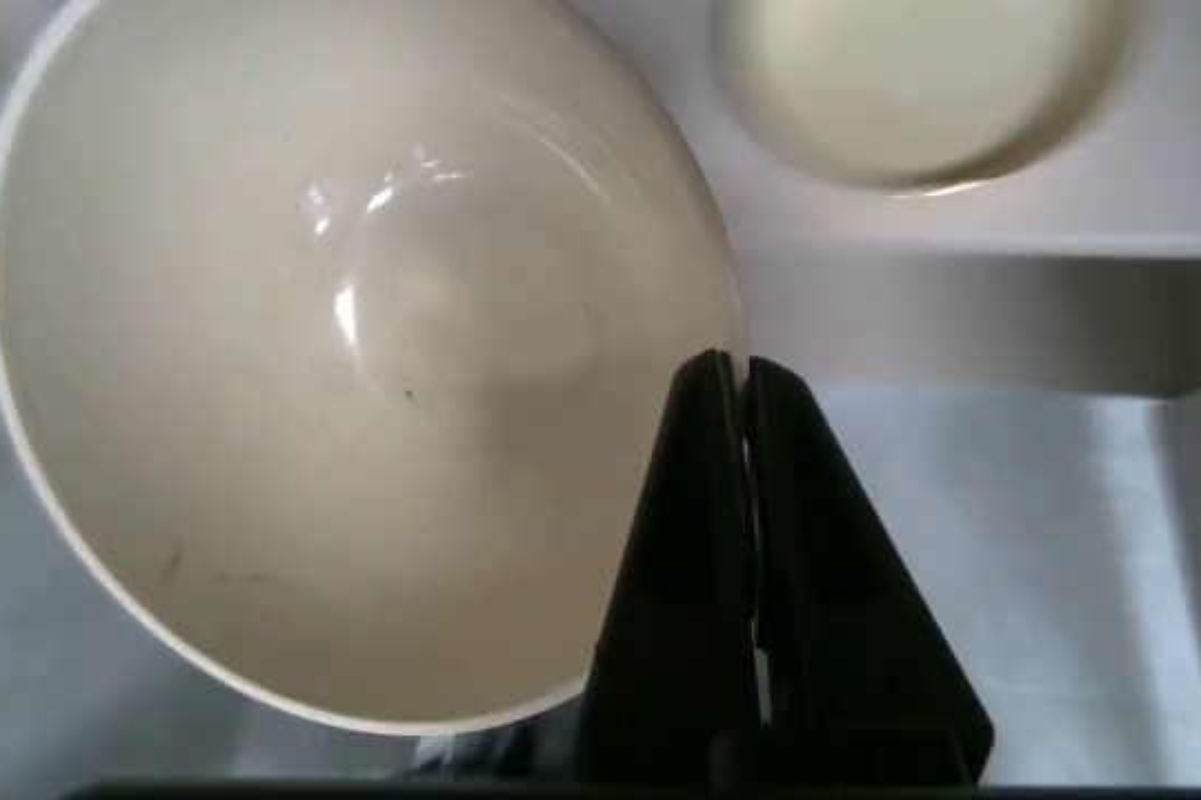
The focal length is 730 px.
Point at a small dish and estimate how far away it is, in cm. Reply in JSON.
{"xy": [921, 90], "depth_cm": 25.9}
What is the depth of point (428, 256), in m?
0.186
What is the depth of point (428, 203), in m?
0.182
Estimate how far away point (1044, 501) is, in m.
0.608
